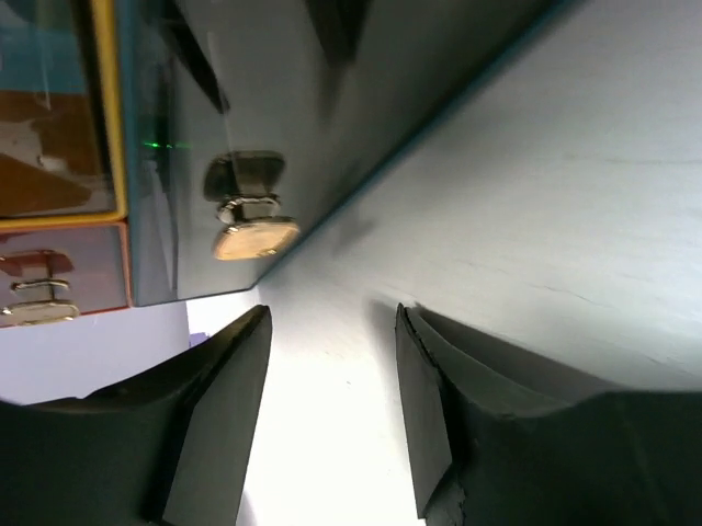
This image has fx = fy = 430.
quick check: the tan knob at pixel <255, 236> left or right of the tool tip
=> left
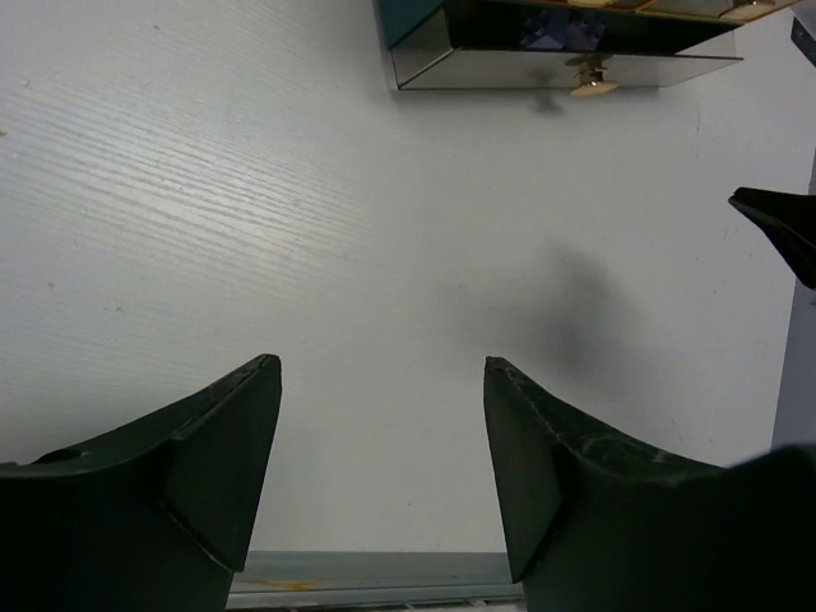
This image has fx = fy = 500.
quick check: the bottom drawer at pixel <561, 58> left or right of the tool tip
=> right
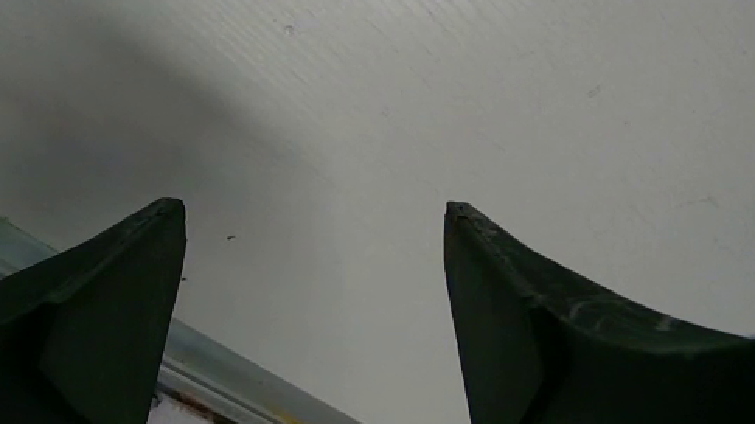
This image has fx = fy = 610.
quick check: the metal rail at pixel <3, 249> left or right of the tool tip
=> left
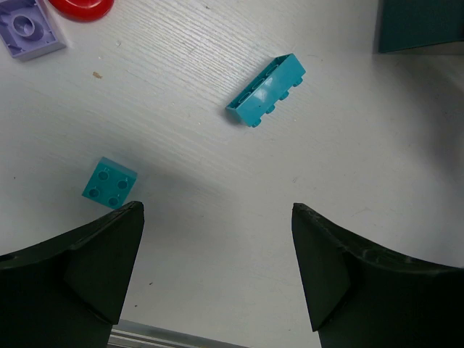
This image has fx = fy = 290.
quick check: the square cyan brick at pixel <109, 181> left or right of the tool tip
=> left
